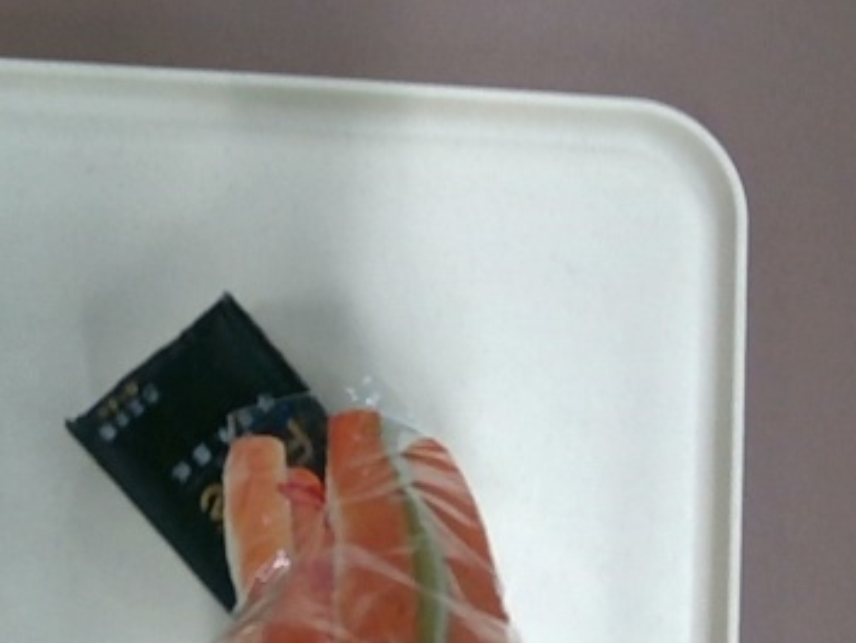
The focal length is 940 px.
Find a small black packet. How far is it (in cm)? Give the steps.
Position in the image: (173, 442)
Edge pixels: (147, 517), (301, 381)
Span in the image = sqrt((301 - 147)^2 + (517 - 381)^2) = 205 px
Real span: about 5.2 cm
Distance from the camera = focal length * real span / span in the image = 940 * 5.2 / 205 = 23.8 cm
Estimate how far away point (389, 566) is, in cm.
13.0
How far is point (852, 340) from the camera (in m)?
0.287
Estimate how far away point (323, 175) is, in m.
0.274
